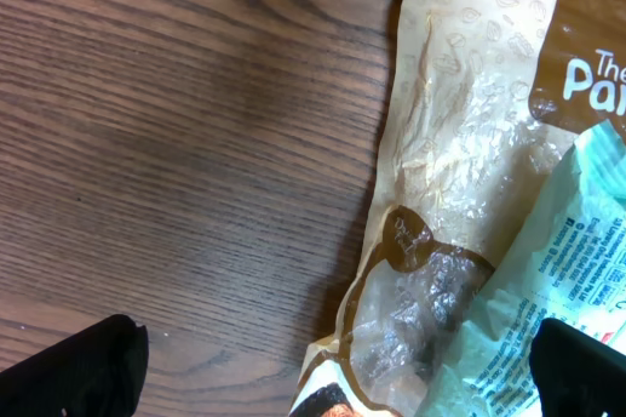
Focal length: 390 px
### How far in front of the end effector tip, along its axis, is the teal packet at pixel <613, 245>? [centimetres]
0.5 cm

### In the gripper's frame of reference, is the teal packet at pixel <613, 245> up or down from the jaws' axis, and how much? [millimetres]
up 23 mm

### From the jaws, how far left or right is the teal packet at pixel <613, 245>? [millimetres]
right 67 mm

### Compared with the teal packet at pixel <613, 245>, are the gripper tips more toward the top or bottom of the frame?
bottom

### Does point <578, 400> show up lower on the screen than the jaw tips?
yes

